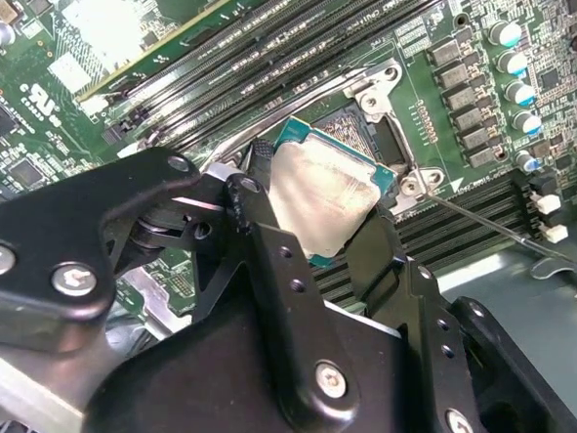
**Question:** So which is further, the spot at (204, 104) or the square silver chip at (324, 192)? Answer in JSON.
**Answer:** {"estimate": "spot at (204, 104)"}

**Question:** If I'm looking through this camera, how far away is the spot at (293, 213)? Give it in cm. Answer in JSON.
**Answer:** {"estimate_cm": 14.3}

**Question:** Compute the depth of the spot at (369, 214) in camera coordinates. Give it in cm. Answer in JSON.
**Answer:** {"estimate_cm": 14.7}

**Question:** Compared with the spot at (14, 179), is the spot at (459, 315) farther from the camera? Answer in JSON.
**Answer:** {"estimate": false}

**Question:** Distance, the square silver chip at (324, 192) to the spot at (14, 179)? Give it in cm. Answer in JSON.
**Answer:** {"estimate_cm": 15.3}

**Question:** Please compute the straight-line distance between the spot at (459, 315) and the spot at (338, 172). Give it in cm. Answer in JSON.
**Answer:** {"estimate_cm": 6.0}

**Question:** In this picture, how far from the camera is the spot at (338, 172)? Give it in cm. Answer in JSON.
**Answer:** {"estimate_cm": 13.8}

